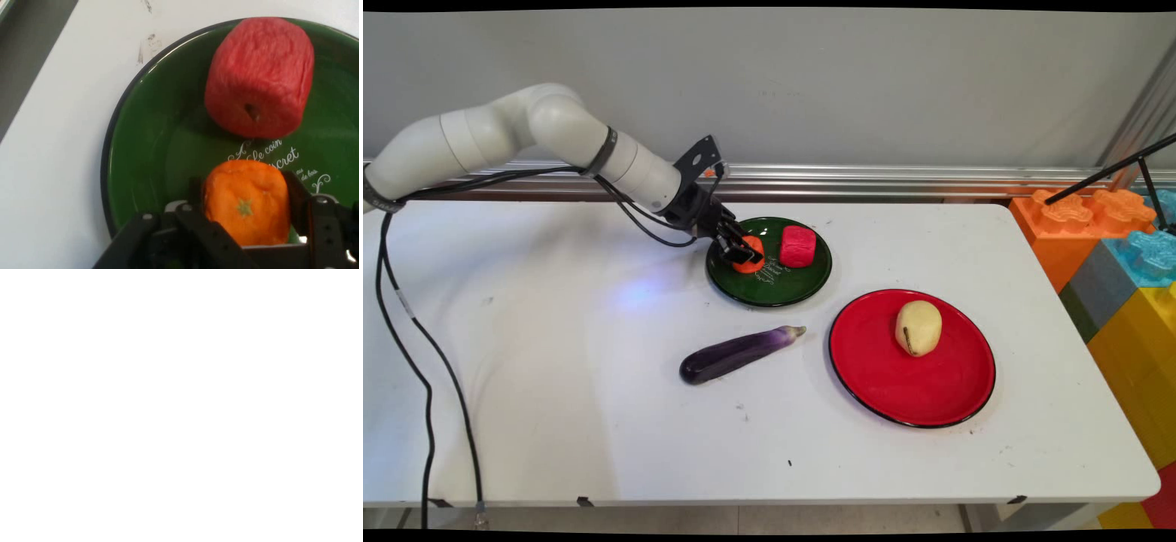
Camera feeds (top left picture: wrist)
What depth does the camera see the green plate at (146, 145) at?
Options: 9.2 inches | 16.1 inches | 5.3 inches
9.2 inches
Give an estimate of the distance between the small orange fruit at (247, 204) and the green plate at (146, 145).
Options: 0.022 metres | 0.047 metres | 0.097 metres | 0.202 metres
0.097 metres
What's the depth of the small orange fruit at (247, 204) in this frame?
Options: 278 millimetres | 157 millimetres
157 millimetres
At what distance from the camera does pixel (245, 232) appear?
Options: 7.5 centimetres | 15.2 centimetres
15.2 centimetres
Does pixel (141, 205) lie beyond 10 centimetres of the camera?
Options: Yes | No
Yes
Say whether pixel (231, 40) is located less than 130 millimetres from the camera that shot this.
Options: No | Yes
No
